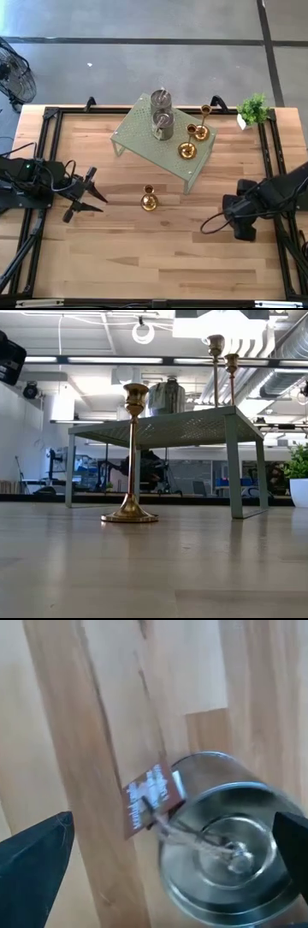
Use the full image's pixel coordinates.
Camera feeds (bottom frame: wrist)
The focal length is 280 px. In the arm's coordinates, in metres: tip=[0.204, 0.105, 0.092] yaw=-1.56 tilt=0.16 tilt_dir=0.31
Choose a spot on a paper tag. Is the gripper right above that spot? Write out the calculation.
Paper tag: pixel (153, 797)
Where the gripper would land: (178, 809)
Offset right in the picture ≈ -0.012 m
Offset up in the picture ≈ 0.000 m
Picture right, in the arm's axes = (cos(yaw), sin(yaw)) = (cos(-1.56), sin(-1.56)) = (0.011, -1.000)
Picture up, in the arm's axes = (-sin(yaw), cos(yaw)) = (1.000, 0.011)
Move = offset right × picture right + offset up × picture up = -0.012 × (0.011, -1.000) + 0.000 × (1.000, 0.011) = (0.000, 0.012) m
Target = tip + move = (0.204, 0.105) + (0.000, 0.012) = (0.204, 0.117) m
Length of the move = √(0.000² + 0.012²) = 0.012 m
Lined up (within 0.02 m)? 0.012 < 0.02, so yes
